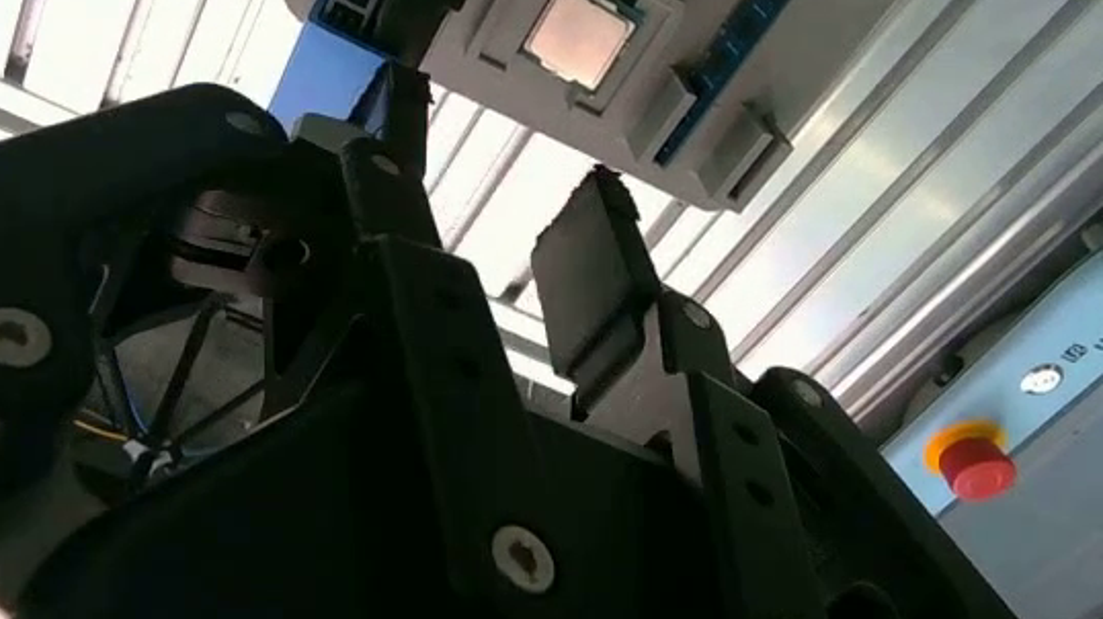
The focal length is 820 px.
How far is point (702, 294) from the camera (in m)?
0.394
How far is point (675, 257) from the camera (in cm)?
38.1
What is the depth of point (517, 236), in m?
0.376
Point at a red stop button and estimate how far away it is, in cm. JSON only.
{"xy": [976, 470], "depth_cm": 37.1}
